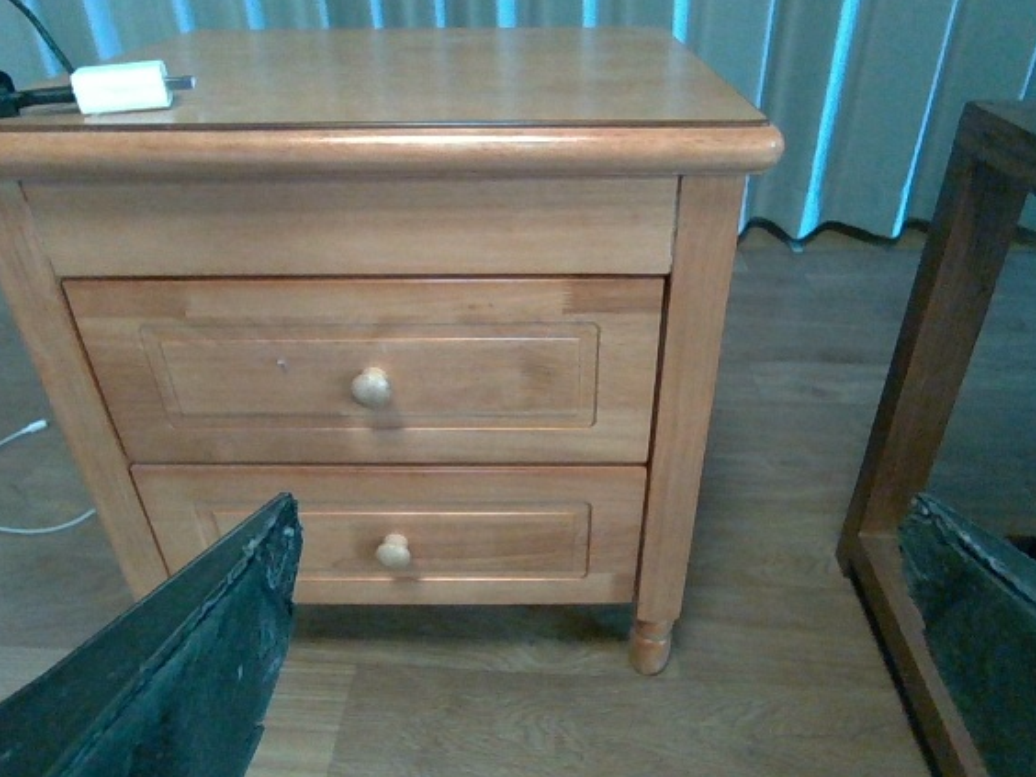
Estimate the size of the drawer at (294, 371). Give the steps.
True size ~ 37.1 cm
Opposite edges: (94, 371), (654, 371)
Apparent size = 654 - 94 = 560 px
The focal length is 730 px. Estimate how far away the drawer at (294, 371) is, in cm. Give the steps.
Depth = focal length * true size / apparent size = 730 * 37.1 / 560 = 48.4 cm
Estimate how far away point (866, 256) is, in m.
1.49
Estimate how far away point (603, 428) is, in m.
0.51
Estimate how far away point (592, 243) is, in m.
0.44
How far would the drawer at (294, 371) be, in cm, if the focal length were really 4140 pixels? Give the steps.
Depth = focal length * true size / apparent size = 4140 * 37.1 / 560 = 274.3 cm
